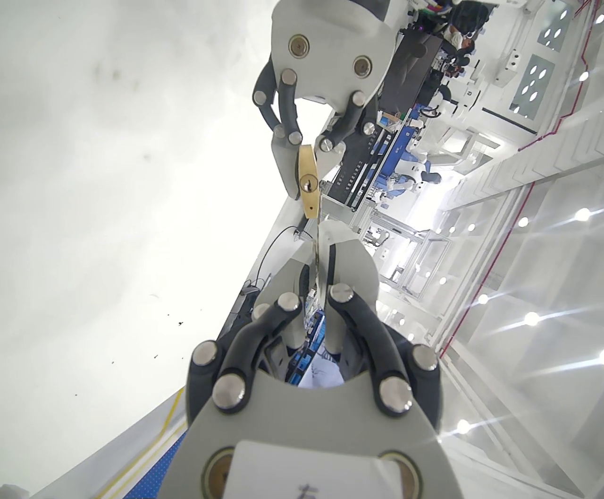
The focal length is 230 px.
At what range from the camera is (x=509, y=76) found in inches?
179.83

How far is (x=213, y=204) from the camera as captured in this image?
353 millimetres

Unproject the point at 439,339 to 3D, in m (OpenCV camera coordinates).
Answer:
(3.216, 2.381, 5.241)

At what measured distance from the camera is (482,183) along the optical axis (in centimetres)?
566.9

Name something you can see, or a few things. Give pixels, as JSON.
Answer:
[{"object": "brass padlock", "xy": [309, 202]}, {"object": "key", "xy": [319, 266]}]

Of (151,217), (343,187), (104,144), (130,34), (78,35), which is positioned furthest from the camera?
(343,187)

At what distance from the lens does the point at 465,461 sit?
2258 mm

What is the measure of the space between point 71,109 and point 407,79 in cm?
386.0

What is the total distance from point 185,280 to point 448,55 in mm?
4399

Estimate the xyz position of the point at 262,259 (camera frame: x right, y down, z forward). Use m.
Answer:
(-0.451, 0.226, 2.492)

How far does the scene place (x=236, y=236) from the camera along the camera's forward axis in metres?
0.469

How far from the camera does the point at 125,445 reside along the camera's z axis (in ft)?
5.844

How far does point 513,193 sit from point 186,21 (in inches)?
259.64

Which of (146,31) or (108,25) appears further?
(146,31)

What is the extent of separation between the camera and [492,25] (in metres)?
4.180

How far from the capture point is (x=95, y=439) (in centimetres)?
34.8

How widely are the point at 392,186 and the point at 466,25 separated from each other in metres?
2.450

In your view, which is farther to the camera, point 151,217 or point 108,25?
point 151,217
